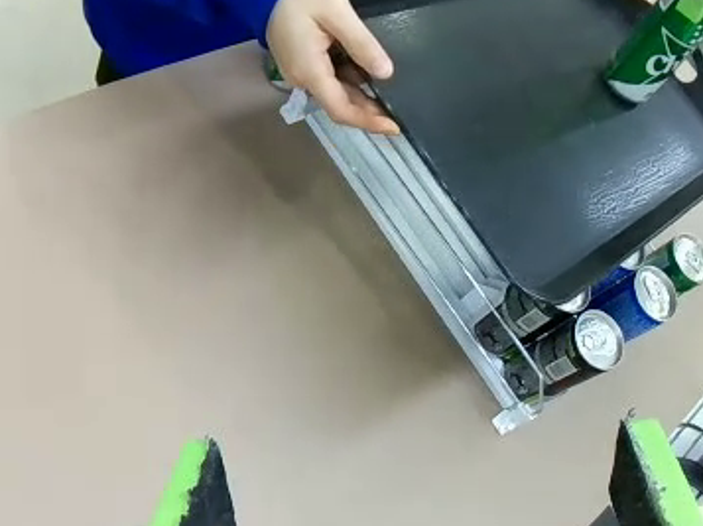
**Question:** At what distance from the camera does point [40, 253] appear? Roughly is fine. Write numbers in words.
**Answer:** Five hundred forty-seven millimetres.

**Question:** Next: point [50, 44] or point [556, 461], which is closer to the camera?
**Answer:** Point [556, 461].

**Question:** I'm wondering how far point [556, 461] is from point [40, 253]. Roughly is fine. Write numbers in words.
**Answer:** Four hundred ninety-nine millimetres.

**Question:** How far from the camera would you say point [353, 454] is? Roughly is fine. Write numbers in words.
**Answer:** Five hundred seventy-eight millimetres.

**Question:** What distance separates point [314, 408] from the camera? Roughly is fine. Write numbers in words.
**Answer:** Five hundred eighty-two millimetres.

**Question:** what is distance of point [609, 296] to the camera
Roughly is fine. Write numbers in words.
**Answer:** Six hundred six millimetres.

**Question:** Checking: how far is point [314, 408] from point [609, 296]? Roughly is fine. Write numbers in words.
**Answer:** Two hundred seventy-six millimetres.

